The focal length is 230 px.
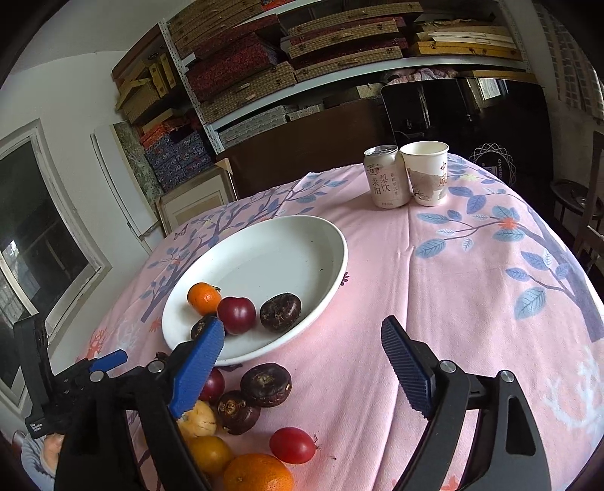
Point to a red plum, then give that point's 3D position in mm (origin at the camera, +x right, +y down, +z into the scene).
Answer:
(236,315), at (-65, 56, 215)

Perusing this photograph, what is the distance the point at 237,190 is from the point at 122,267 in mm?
867

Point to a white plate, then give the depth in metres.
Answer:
[286, 241], 0.349 metres

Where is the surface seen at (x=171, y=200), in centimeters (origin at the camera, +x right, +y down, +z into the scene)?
(-84.8, -37.0, 129.7)

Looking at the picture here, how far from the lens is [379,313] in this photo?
0.202 m

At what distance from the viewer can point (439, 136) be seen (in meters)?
0.794

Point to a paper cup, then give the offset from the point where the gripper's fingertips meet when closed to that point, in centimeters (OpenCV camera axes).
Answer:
(426, 173), offset (16.4, -14.9, 13.7)

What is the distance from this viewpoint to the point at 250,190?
47.99 inches

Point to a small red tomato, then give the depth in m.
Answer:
(292,445), 0.115 m

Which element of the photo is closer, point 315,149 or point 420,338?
point 420,338

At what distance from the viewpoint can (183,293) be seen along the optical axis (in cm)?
31.2

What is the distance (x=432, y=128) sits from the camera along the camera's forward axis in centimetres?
78.3

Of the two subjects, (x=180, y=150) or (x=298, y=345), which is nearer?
(x=298, y=345)

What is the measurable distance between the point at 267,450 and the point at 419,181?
35.1 centimetres

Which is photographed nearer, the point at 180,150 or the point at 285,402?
the point at 285,402

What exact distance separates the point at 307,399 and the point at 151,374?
0.136m

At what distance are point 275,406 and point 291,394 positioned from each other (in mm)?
18

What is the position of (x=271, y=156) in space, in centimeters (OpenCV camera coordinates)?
(-16.1, -51.7, 110.4)

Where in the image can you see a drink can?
[385,176]

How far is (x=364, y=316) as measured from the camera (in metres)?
0.207

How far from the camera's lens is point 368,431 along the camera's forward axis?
12.3 cm

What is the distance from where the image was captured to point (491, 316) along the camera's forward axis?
0.141 m

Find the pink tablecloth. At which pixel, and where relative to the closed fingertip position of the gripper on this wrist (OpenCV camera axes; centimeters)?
[471, 286], offset (15.4, -1.0, 4.4)
